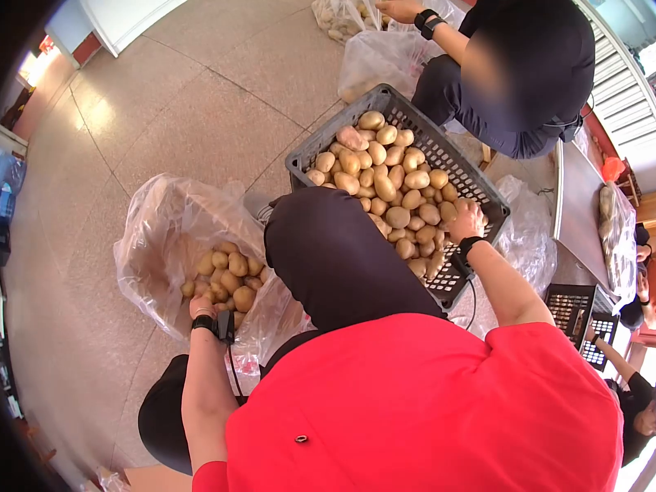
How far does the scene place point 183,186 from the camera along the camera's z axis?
538 millimetres

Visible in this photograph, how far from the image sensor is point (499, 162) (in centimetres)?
87.0

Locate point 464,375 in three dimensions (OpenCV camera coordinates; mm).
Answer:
(117, 115, 176)

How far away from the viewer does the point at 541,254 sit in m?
0.73

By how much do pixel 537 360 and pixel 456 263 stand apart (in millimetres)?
374

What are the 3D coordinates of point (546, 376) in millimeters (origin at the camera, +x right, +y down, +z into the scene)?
(185, 115, 133)

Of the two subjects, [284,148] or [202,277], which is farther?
[284,148]

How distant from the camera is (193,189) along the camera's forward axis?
55.0cm

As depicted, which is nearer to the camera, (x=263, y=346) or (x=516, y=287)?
(x=516, y=287)

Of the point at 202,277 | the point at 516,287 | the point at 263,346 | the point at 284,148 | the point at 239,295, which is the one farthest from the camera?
the point at 284,148

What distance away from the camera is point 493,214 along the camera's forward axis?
564mm

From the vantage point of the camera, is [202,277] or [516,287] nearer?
[516,287]

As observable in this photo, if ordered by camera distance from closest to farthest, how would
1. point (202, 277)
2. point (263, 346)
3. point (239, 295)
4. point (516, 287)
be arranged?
point (516, 287) < point (263, 346) < point (239, 295) < point (202, 277)

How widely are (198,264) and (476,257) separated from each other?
733 millimetres

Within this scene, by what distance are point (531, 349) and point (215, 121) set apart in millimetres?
1018

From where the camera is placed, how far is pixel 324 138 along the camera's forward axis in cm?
54.4

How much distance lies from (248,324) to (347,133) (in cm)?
49.7

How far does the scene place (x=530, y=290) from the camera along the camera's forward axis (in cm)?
30.9

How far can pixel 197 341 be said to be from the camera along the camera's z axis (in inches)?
15.77

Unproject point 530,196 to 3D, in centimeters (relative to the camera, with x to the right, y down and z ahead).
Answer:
(77.8, -20.3, 73.3)

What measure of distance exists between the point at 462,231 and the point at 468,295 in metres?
0.40

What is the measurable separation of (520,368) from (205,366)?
0.44 metres

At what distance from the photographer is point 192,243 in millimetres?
690
